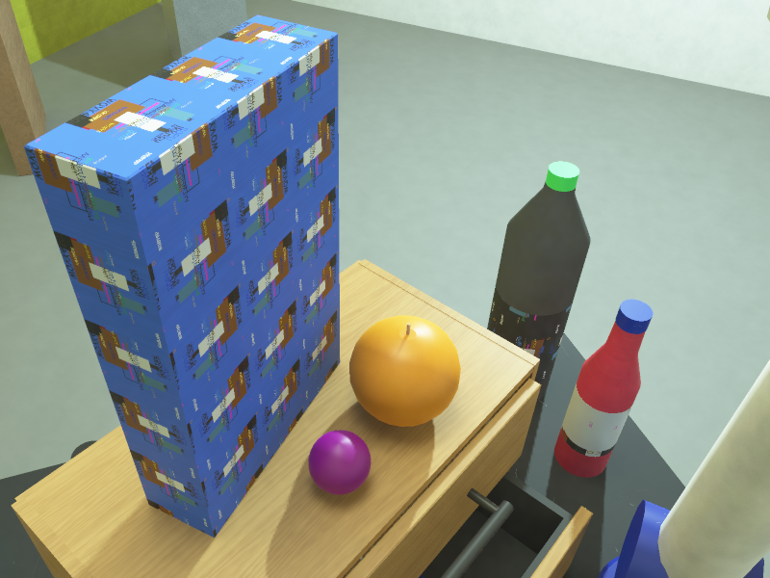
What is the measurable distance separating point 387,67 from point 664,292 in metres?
1.888

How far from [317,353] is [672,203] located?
2439 mm

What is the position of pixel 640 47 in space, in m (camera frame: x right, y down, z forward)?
(1.300, -1.226, 3.486)

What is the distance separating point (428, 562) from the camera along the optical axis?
0.554 metres

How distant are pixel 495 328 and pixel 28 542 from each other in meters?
0.540

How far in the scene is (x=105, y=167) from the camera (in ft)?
0.897

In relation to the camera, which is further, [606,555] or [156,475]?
[606,555]

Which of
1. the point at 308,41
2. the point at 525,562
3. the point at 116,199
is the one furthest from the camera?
the point at 525,562

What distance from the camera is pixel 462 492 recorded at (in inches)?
21.10

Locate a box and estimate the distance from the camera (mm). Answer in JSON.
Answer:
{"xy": [207, 254], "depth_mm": 337}

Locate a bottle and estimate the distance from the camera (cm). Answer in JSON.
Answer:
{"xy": [603, 395], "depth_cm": 68.4}

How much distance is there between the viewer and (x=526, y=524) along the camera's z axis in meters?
0.676

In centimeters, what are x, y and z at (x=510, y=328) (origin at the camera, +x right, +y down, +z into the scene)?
(14.1, 4.5, 77.0)

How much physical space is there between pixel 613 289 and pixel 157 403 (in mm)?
2061

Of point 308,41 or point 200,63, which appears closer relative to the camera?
point 200,63

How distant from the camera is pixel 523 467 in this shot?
78.0 cm

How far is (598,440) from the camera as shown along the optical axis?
727mm

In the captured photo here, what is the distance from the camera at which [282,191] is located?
38.6cm

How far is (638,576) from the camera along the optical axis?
21.77 inches
